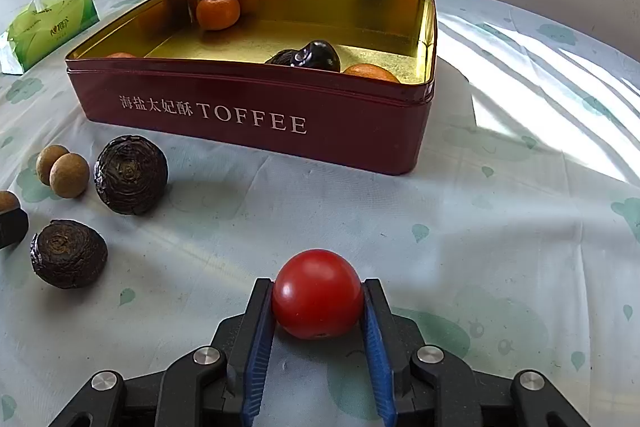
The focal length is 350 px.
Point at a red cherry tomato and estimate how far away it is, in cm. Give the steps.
Pixel: (317, 291)
Edges: (272, 298), (362, 289)
Apparent size = sqrt((362 - 272)^2 + (298 - 289)^2) = 90 px
Real size: about 2.9 cm
Depth = focal length * real size / apparent size = 350 * 2.9 / 90 = 11.3 cm
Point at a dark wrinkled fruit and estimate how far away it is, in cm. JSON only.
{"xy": [68, 253], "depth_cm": 11.8}
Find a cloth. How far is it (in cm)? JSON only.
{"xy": [576, 225], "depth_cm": 14.8}
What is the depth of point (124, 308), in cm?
12.3
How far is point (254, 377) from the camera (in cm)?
7.8
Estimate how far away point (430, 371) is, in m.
0.071
